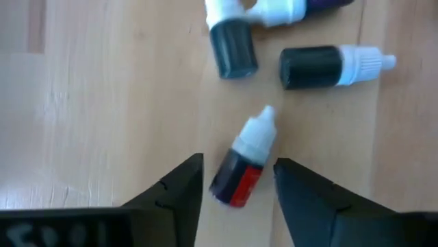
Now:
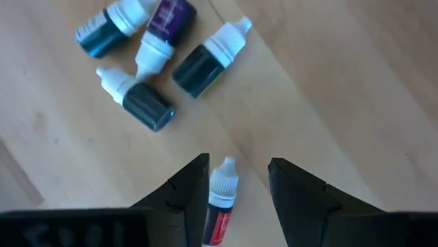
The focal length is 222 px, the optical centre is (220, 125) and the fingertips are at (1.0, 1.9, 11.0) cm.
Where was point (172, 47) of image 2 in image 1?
[303, 13]
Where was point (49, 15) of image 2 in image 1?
out of view
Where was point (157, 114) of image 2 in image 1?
[236, 61]
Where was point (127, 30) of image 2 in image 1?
out of view
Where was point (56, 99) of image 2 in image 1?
out of view
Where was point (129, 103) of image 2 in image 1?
[219, 32]
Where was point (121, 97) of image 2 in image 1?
[215, 20]
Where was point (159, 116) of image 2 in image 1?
[237, 67]
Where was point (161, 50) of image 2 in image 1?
[294, 7]
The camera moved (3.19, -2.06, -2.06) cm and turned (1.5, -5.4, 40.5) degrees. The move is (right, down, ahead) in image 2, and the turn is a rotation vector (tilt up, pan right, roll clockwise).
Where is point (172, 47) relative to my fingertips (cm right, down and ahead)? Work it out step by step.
Same point in image 1: (303, 13)
Lens distortion: small
With the camera's turn undone = (303, 13) rotated by (-1.5, 5.4, -40.5) degrees = (232, -17)
Disparity in y = -17 - 47 = -64 px
Pixels from centre = -17 - 125 = -142 px
Depth = (focal length × move down - pixels from centre × move ahead) / disparity = (222 × (-2.06) - (-142) × (-2.06)) / (-64) = (-457.32 - 292.52) / (-64) = -749.84 / (-64) = 11.7 cm
Right of the camera = (x - centre x) × depth / focal length = (172 - 220) × 11.7 / 222 = -2.5 cm
Down from the camera = (y - centre y) × depth / focal length = (47 - 125) × 11.7 / 222 = -4.1 cm
Offset = (right, down, depth) - fingertips = (-2.5, -4.1, 11.7) - (1.0, 1.9, 11.0) = (-3.5, -6.0, 0.7) cm
Between the fingers? no
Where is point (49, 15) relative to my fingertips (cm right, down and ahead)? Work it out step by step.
Same point in image 1: out of view, so can't triangulate
Depth ≈ 14.2 cm
Right of the camera ≈ -11.1 cm
Down from the camera ≈ -7.1 cm
Offset = (right, down, depth) - fingertips = (-11.1, -7.1, 14.2) - (1.0, 1.9, 11.0) = (-12.1, -9.0, 3.2) cm
Between the fingers? no
